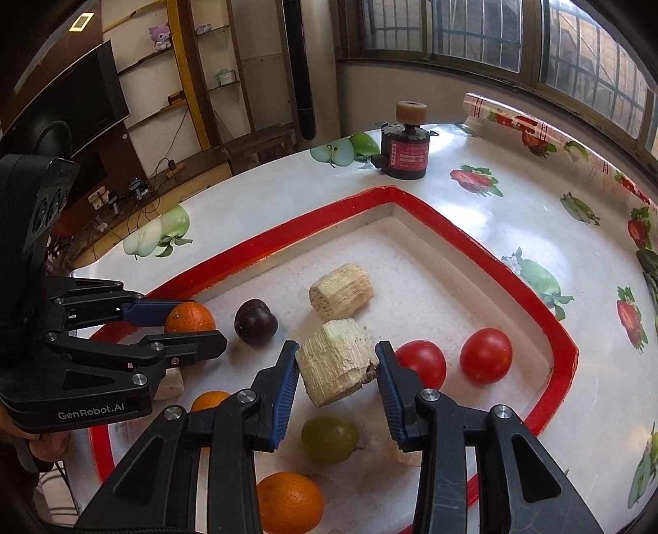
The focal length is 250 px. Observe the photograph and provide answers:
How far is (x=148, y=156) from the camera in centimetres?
132.2

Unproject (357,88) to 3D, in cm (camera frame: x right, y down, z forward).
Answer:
(15.7, -141.3, 144.1)

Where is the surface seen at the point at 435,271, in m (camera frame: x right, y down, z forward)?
(0.075, -0.009, 0.180)

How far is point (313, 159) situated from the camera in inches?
11.15

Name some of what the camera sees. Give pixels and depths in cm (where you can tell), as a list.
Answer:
- red-rimmed tray [551,328]
- sugarcane chunk [335,362]: 9.7 cm

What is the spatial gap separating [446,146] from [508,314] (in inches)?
12.28

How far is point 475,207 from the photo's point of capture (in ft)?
0.76

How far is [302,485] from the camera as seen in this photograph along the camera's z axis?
0.08 metres

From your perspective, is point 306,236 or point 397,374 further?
point 306,236

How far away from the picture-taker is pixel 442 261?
7.28 inches

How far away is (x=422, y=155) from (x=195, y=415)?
0.981ft

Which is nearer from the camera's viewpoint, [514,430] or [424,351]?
[514,430]

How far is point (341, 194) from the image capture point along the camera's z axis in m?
0.26

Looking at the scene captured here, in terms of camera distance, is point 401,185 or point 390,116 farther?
point 390,116

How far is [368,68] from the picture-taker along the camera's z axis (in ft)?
4.11

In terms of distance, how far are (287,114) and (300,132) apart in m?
0.26

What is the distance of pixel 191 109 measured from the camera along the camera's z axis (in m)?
1.26

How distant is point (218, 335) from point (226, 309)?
4.0 cm
